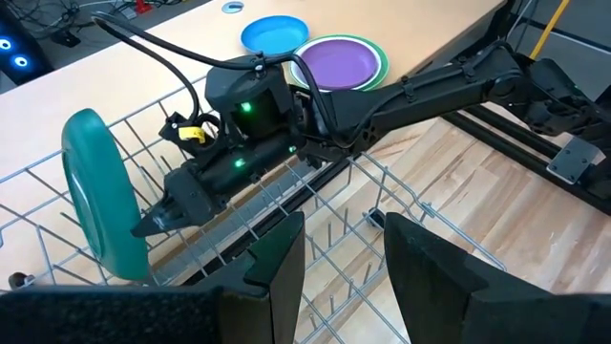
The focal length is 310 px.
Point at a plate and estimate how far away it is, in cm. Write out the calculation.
Location: (274, 34)
Edge pixels: (240, 38), (308, 31)
Size in pixels = sqrt((308 - 240)**2 + (38 - 31)**2) = 68 px
Physical size ~ 19.5 cm
Depth = focal length * physical size / size in pixels = 310 * 19.5 / 68 = 88.9 cm
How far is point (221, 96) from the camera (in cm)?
29.3
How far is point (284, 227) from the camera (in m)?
0.09
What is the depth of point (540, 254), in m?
0.51
